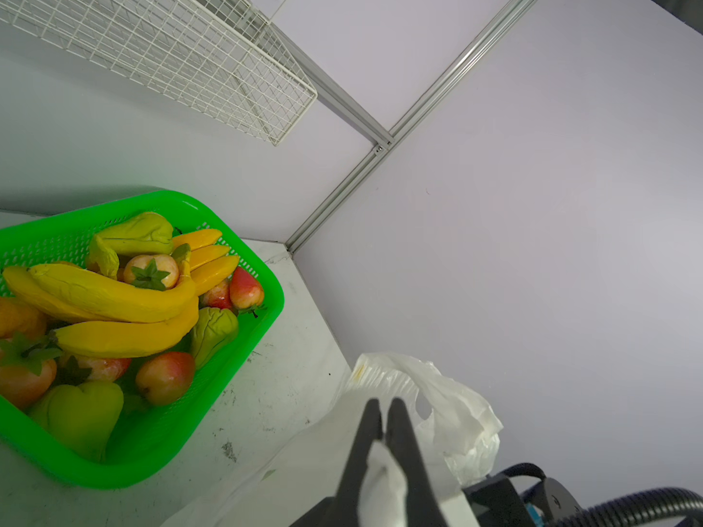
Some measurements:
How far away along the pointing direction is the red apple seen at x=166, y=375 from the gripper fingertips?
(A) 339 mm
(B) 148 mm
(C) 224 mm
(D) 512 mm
C
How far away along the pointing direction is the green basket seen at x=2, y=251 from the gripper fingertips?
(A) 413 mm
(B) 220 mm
B
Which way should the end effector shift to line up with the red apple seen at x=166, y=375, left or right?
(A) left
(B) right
A
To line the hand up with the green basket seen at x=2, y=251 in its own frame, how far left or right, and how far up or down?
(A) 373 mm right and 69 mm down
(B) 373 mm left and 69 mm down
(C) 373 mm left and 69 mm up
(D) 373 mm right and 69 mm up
B
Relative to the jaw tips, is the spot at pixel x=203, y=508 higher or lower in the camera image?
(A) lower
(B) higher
A
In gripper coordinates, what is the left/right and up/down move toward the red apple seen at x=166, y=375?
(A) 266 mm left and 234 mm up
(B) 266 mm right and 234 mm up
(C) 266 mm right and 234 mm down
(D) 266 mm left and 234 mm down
D
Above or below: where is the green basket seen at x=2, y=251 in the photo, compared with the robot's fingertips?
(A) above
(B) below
A
